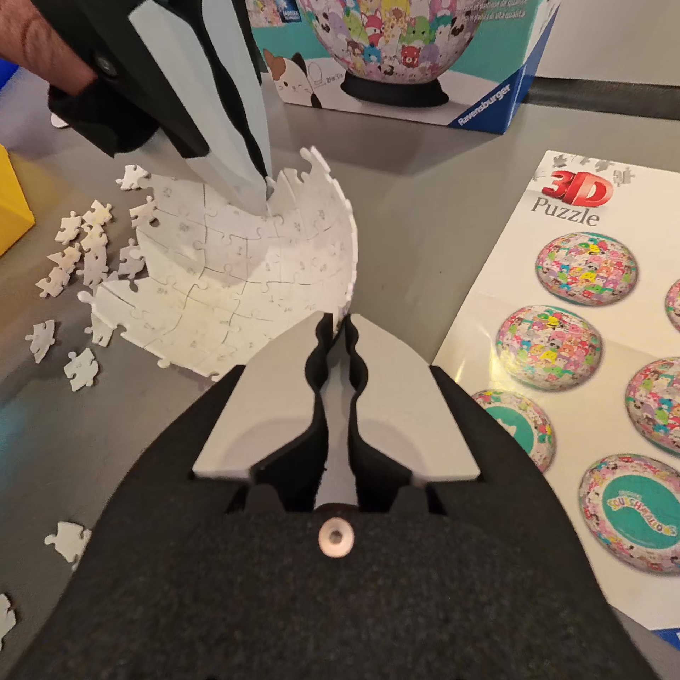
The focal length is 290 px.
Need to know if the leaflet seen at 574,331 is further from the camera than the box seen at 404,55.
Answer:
No.
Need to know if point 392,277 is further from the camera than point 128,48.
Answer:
Yes.
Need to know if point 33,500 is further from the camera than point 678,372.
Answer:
Yes.
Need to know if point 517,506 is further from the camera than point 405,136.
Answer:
No.
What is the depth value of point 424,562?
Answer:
About 4.6 centimetres from the camera.
